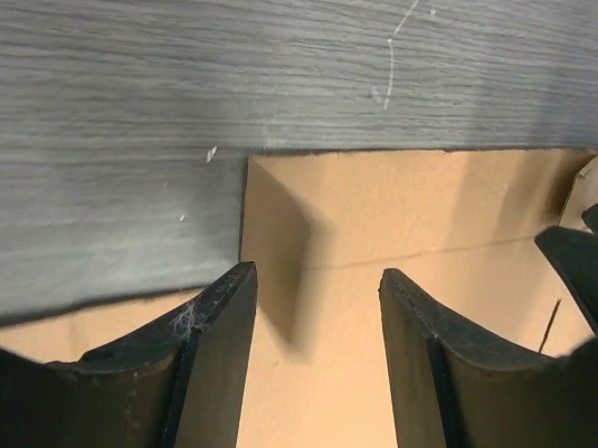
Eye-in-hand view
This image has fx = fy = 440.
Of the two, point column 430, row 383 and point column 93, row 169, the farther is point column 93, row 169.
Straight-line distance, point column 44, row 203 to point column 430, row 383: 0.138 m.
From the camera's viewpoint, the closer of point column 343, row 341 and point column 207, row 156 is point column 207, row 156.
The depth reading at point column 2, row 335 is 0.166 m.
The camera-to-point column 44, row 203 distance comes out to 0.153 m.
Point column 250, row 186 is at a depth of 0.181 m.
